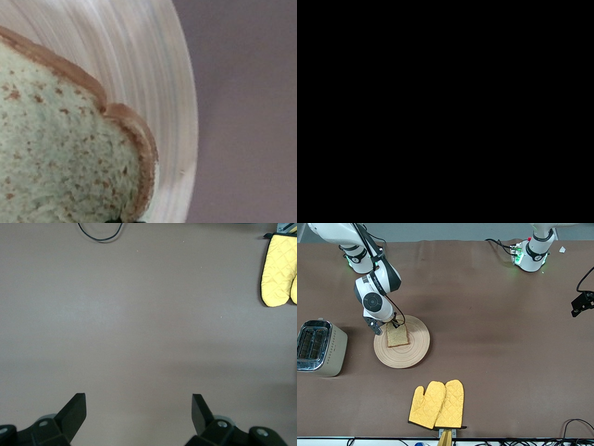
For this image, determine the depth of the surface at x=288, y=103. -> 242 millimeters from the camera.
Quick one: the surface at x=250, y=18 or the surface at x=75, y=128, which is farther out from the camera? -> The surface at x=250, y=18 is further.
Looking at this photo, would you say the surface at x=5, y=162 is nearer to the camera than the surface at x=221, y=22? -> Yes
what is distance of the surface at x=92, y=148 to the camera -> Roughly 164 millimeters.
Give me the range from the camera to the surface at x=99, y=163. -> About 164 millimeters from the camera.
